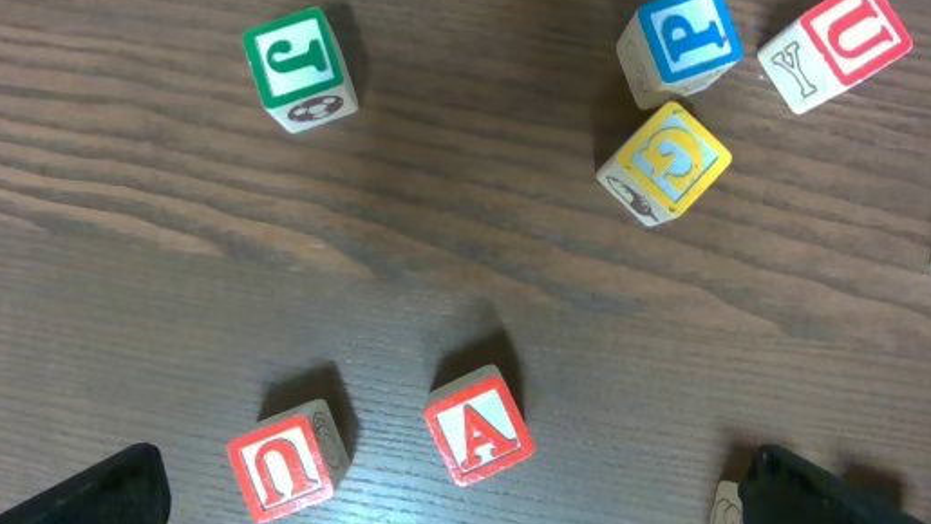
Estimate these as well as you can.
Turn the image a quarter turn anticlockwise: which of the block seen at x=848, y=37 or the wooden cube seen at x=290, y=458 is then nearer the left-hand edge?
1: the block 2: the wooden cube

1

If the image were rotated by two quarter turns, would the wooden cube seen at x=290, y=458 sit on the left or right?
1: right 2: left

1

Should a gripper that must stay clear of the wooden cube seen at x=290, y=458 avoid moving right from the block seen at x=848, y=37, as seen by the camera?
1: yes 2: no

2

